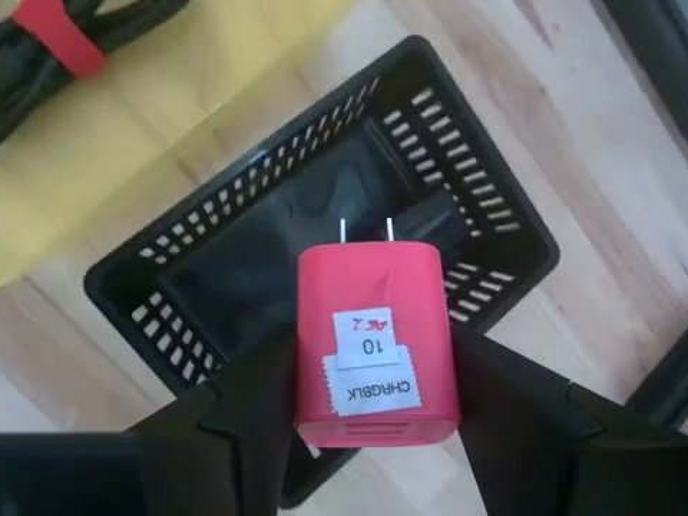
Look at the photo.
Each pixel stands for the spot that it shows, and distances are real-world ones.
Going straight from the spot at pixel x=426, y=417 to the spot at pixel x=376, y=99 covers 15.1 cm.
The distance of the spot at pixel x=440, y=493 from the spot at pixel x=447, y=82 is about 20.7 cm.
Relative to the camera, the spot at pixel x=447, y=82 sits at a depth of 18.2 cm.
